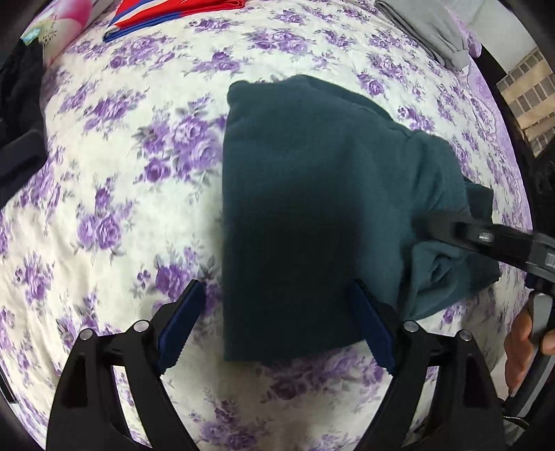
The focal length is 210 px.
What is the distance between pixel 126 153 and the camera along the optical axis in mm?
118

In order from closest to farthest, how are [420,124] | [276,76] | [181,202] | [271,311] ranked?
1. [271,311]
2. [181,202]
3. [276,76]
4. [420,124]

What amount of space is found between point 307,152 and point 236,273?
72 millimetres

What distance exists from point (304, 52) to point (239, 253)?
0.691ft

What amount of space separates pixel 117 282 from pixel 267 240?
99 mm

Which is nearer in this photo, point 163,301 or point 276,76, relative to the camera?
point 163,301

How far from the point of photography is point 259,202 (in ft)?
0.333

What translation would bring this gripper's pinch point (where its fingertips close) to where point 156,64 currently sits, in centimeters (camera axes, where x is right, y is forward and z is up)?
(-11.5, 0.4, 19.3)

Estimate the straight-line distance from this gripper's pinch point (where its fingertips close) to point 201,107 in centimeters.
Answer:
13.7

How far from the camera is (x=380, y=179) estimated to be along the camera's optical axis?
0.363 ft

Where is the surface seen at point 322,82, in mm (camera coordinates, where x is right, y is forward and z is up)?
(35, 128, 108)

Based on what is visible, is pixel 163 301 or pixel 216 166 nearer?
pixel 163 301

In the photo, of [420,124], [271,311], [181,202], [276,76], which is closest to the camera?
[271,311]

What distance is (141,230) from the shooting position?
11.2 centimetres

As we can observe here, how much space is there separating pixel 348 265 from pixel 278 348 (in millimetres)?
57

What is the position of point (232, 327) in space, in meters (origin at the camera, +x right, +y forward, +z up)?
(-0.022, 0.098, -0.050)

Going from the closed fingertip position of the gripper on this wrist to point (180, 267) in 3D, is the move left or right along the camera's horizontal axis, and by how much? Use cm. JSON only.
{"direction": "left", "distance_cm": 5.5}

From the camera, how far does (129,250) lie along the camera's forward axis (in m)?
0.108

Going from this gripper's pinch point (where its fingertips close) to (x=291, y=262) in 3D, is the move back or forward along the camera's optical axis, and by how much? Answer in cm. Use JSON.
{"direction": "back", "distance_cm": 2.9}

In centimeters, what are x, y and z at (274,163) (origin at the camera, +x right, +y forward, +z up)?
(0.0, 10.4, 3.3)

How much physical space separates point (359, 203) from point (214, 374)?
0.417ft

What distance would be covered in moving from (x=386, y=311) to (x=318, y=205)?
0.197ft

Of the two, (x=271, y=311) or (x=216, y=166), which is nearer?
(x=271, y=311)

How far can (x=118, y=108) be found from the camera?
0.395 ft

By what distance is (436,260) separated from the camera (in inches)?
4.18

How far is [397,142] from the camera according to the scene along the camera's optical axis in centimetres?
11.6

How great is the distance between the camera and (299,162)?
105mm
